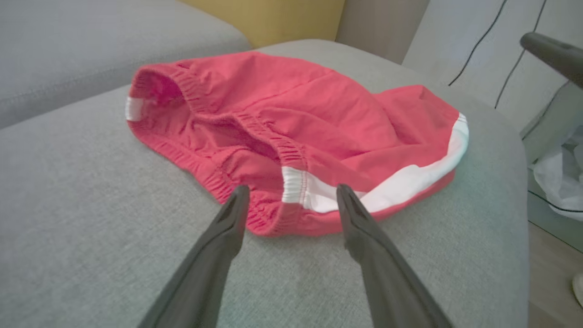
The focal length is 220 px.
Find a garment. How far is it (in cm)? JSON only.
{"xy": [322, 132], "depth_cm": 18.6}
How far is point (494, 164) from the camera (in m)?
0.27
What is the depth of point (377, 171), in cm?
17.9
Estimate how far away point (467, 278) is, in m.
0.16
